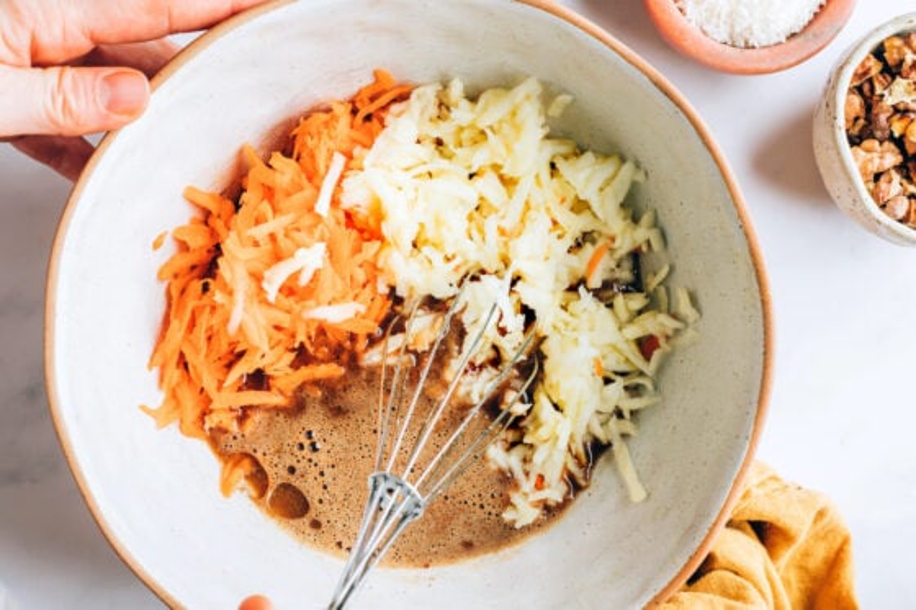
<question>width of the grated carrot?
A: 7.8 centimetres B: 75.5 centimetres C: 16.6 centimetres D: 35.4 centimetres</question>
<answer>A: 7.8 centimetres</answer>
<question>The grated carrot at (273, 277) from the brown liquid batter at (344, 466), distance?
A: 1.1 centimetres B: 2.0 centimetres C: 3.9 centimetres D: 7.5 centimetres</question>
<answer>D: 7.5 centimetres</answer>
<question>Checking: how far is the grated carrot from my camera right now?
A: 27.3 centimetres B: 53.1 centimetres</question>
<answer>B: 53.1 centimetres</answer>
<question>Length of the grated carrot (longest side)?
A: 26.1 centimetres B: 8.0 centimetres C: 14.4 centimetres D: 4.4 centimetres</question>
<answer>C: 14.4 centimetres</answer>
